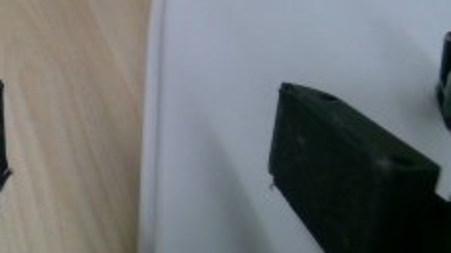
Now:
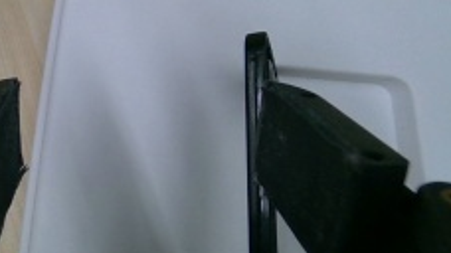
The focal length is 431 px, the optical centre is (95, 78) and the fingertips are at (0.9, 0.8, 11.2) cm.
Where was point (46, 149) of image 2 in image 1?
[160, 181]
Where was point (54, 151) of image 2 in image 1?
[169, 183]
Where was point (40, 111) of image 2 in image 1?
[148, 142]
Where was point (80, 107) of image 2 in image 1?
[189, 137]
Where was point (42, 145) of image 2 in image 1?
[155, 177]
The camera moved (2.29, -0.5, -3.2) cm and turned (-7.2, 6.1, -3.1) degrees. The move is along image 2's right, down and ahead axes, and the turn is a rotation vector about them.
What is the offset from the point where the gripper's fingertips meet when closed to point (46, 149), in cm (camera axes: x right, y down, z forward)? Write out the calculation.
In image 1: (160, 181)
Lens distortion: small
Without the rotation = (160, 181) rotated by (7.2, -6.1, 3.1) degrees = (109, 126)
Disparity in x = 109 - 46 = 63 px
Pixels from centre = 109 - 95 = 14 px
Depth = (focal length × move right - pixels from centre × move ahead) / disparity = (431 × 2.29 - 14 × (-3.2)) / 63 = (986.99 - (-44.8)) / 63 = 1031.79 / 63 = 16.4 cm
Right of the camera = (x - centre x) × depth / focal length = (46 - 95) × 16.4 / 431 = -1.9 cm
Down from the camera = (y - centre y) × depth / focal length = (149 - 78) × 16.4 / 431 = 2.7 cm
From the fingertips = (right, down, depth) - fingertips = (-1.9, 2.7, 16.4) - (0.9, 0.8, 11.2) = (-2.8, 1.9, 5.2) cm
Would the fingertips close on that exact spot? no
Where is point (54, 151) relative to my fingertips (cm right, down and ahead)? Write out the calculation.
In image 1: (169, 183)
Lens distortion: small
Without the rotation = (169, 183) rotated by (7.2, -6.1, 3.1) degrees = (117, 129)
Disparity in x = 117 - 54 = 63 px
Pixels from centre = 117 - 95 = 22 px
Depth = (focal length × move right - pixels from centre × move ahead) / disparity = (431 × 2.29 - 22 × (-3.2)) / 63 = (986.99 - (-70.4)) / 63 = 1057.39 / 63 = 16.8 cm
Right of the camera = (x - centre x) × depth / focal length = (54 - 95) × 16.8 / 431 = -1.6 cm
Down from the camera = (y - centre y) × depth / focal length = (151 - 78) × 16.8 / 431 = 2.8 cm
From the fingertips = (right, down, depth) - fingertips = (-1.6, 2.8, 16.8) - (0.9, 0.8, 11.2) = (-2.5, 2.0, 5.6) cm
Would the fingertips close on that exact spot? no
